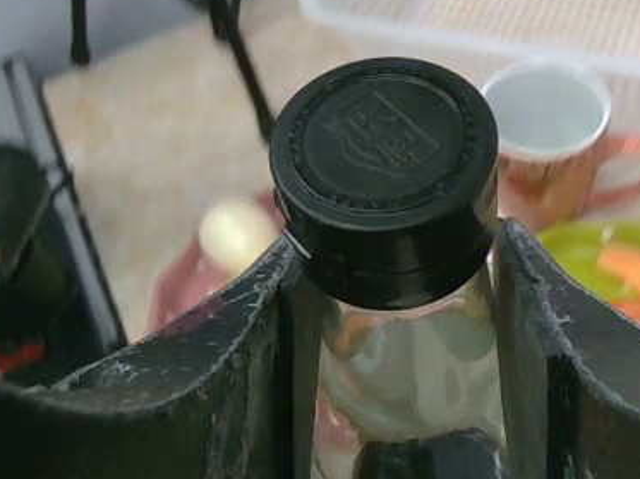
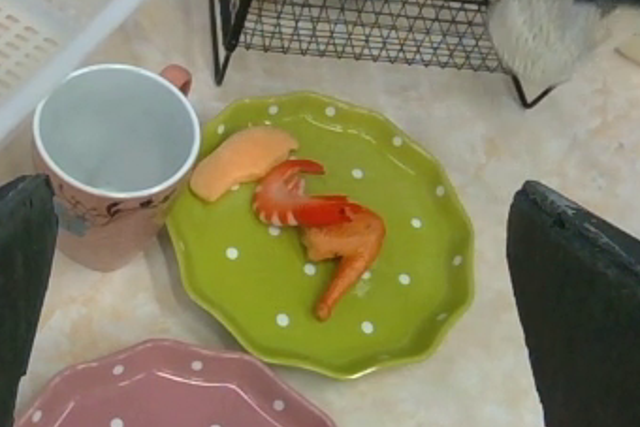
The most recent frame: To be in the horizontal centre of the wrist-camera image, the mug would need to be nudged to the right.
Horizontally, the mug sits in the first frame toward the right.
